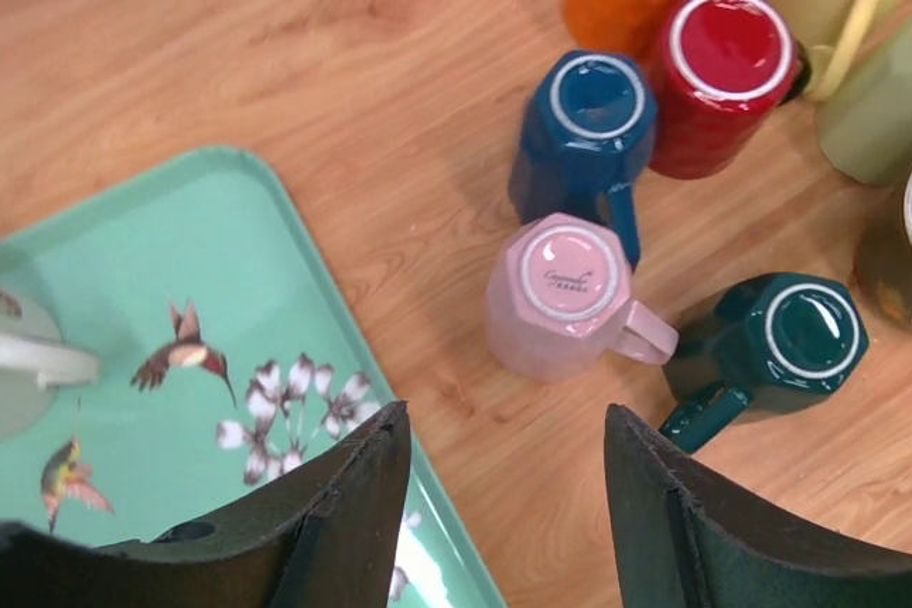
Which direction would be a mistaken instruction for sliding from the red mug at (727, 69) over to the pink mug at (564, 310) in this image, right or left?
Right
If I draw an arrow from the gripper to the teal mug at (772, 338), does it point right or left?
Right
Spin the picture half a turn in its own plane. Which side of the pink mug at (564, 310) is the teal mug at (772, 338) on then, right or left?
Left
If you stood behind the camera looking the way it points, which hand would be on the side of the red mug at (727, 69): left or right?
Right
